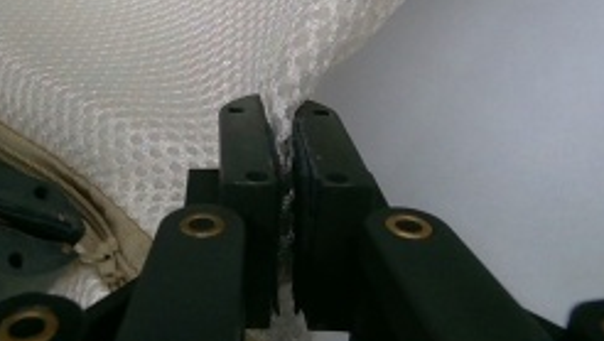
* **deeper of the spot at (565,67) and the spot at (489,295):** spot at (565,67)
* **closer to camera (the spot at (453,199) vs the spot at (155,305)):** spot at (155,305)
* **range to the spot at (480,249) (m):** 0.14
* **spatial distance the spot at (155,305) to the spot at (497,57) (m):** 0.13
